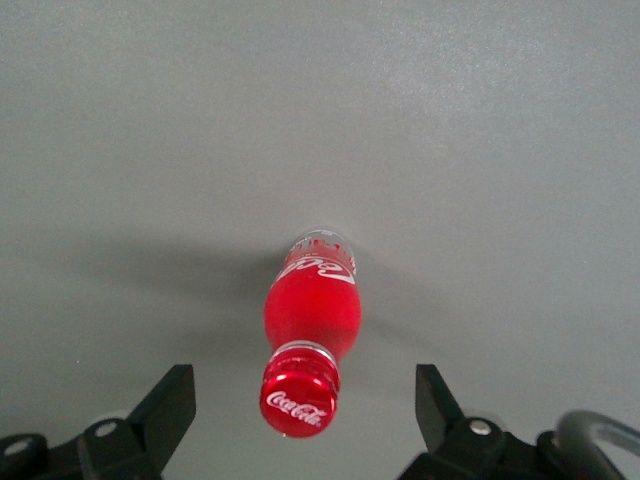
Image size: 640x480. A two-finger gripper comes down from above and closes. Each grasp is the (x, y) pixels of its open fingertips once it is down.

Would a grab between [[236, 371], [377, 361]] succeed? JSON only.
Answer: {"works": true}

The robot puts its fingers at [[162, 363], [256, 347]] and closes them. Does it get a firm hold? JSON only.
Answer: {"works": false, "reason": "finger_hits_object"}

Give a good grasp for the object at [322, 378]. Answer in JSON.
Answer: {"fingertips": [[243, 349], [365, 361]]}

